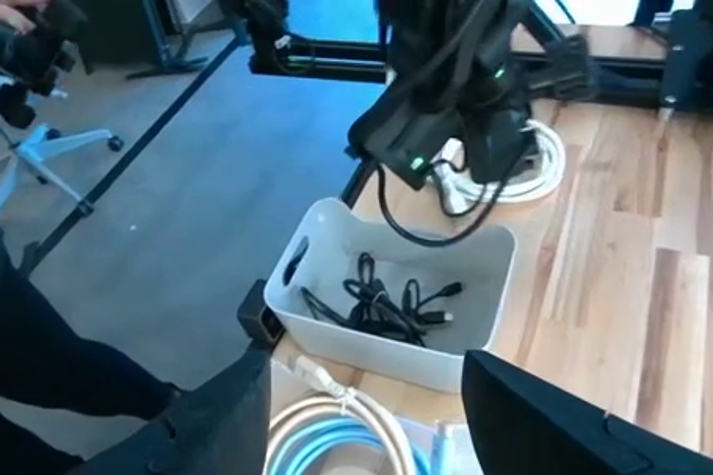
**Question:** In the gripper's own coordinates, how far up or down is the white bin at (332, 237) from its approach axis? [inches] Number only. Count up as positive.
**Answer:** -3.4

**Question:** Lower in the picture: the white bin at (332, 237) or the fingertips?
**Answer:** the fingertips

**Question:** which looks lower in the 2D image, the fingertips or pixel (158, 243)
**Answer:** the fingertips

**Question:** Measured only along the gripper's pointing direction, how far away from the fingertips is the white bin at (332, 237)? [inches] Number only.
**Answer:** 16.3

